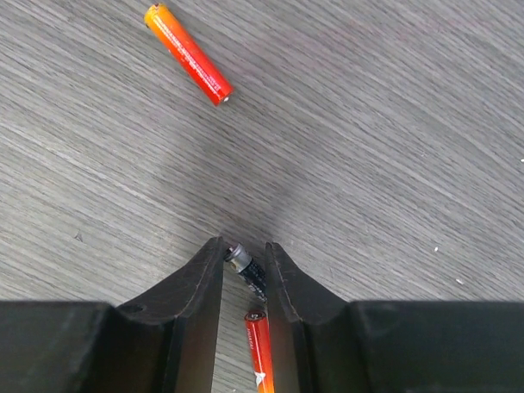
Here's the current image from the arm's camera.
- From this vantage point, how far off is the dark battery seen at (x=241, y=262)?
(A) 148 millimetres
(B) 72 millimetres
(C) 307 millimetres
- (A)
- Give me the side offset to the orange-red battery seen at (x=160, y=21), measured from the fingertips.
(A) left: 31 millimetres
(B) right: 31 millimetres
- (A)
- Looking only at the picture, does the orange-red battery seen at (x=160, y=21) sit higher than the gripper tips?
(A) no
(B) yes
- (B)
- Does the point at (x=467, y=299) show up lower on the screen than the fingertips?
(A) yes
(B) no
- (A)
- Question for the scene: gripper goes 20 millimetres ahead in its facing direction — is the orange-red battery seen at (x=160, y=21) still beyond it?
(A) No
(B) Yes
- (B)
